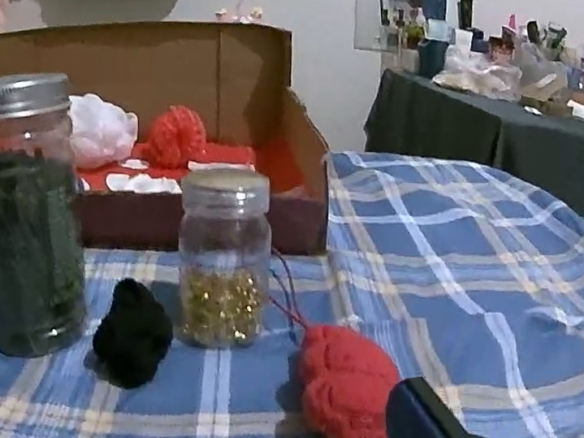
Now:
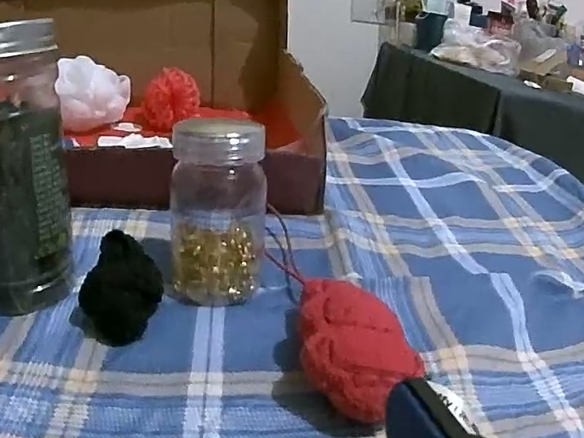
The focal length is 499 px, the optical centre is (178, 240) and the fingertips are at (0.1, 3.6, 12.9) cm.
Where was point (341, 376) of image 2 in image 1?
[339, 420]
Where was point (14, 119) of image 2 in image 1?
[30, 175]
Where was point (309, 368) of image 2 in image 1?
[310, 412]
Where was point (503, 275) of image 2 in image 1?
[497, 315]
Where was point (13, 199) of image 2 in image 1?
[30, 249]
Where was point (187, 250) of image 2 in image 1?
[195, 296]
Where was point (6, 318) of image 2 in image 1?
[22, 360]
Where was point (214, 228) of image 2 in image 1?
[220, 274]
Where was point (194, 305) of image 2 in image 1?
[202, 348]
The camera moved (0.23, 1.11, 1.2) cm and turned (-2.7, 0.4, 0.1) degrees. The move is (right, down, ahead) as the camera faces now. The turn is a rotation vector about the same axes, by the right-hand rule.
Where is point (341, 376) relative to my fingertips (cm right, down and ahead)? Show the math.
Match in image 1: (339, 420)
Lens distortion: too large to triangulate
Estimated depth ≈ 15.4 cm
Right of the camera ≈ 5.4 cm
Down from the camera ≈ 4.5 cm
From the fingertips = (right, down, depth) - fingertips = (5.4, 4.5, 15.4) - (0.1, 3.6, 12.9) = (5.3, 0.9, 2.5) cm
Between the fingers? no
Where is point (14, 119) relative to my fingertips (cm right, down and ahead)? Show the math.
Match in image 1: (30, 175)
Lens distortion: too large to triangulate
Estimated depth ≈ 18.6 cm
Right of the camera ≈ -6.5 cm
Down from the camera ≈ -4.8 cm
From the fingertips = (right, down, depth) - fingertips = (-6.5, -4.8, 18.6) - (0.1, 3.6, 12.9) = (-6.6, -8.4, 5.7) cm
Between the fingers? no
